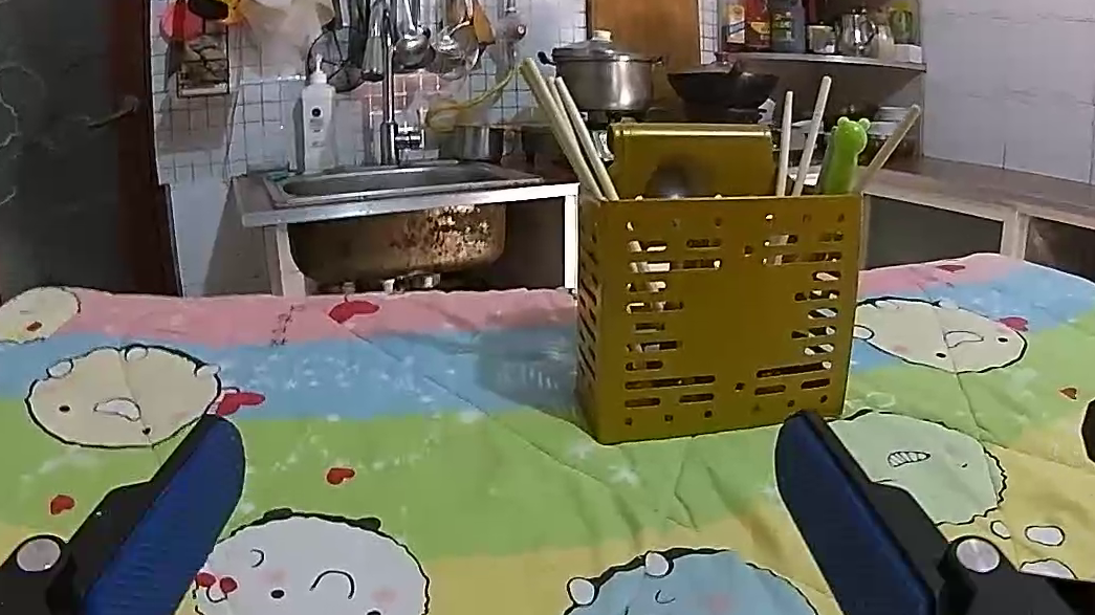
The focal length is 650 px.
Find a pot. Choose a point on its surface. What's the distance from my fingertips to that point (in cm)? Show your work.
Where the fingertips would meet: pixel (505, 407), depth ~ 13.1 cm
Pot: pixel (608, 80), depth ~ 145.5 cm
Forward = object depth - fingertip depth = 145.5 - 13.1 = 132.4 cm
Right of the fingertips ~ 23.5 cm
Down from the fingertips ~ -40.0 cm
Total distance = sqrt(forward**2 + right**2 + down**2) = sqrt(132.4**2 + 23.5**2 + (-40.0)**2) = 140.3 cm
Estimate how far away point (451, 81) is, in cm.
164.9
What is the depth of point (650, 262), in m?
0.312
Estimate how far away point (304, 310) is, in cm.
50.6
